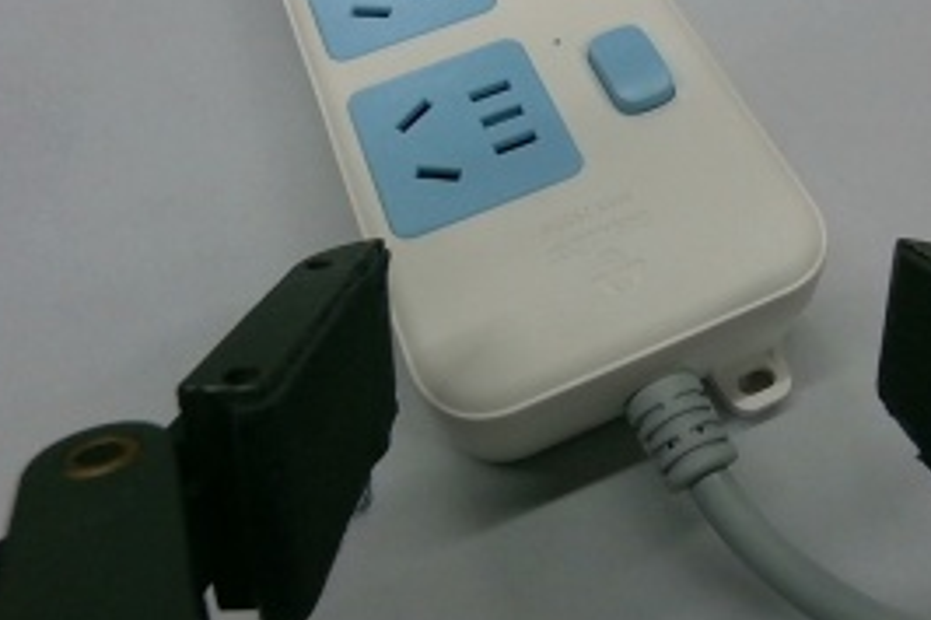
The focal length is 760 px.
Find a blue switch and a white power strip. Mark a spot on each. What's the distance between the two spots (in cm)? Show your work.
Blue switch: at (631, 68), depth ~ 13.8 cm
White power strip: at (586, 204), depth ~ 12.7 cm
Gap across the image ~ 2.7 cm
Depth gap = 13.8 - 12.7 = 1.1 cm
Distance = sqrt(gap across the image**2 + depth gap**2) = sqrt(2.7**2 + 1.1**2) = 2.9 cm
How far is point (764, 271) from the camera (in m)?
0.121
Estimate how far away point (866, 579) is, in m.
0.125
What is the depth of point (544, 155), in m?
0.131
